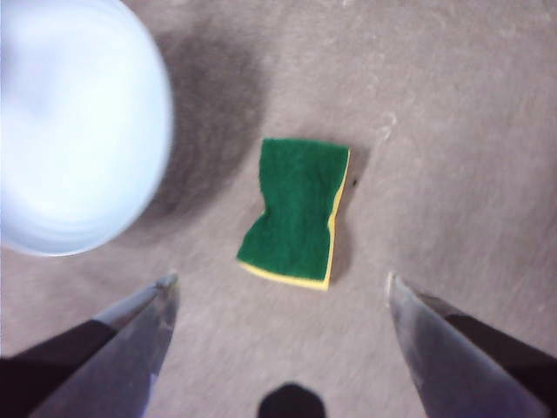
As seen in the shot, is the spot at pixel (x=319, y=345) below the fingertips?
Yes.
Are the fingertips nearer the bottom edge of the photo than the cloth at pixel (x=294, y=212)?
Yes.
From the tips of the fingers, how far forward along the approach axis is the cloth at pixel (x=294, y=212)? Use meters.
0.138 m.
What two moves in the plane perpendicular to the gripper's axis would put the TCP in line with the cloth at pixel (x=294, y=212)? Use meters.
0.007 m to the right and 0.029 m down.
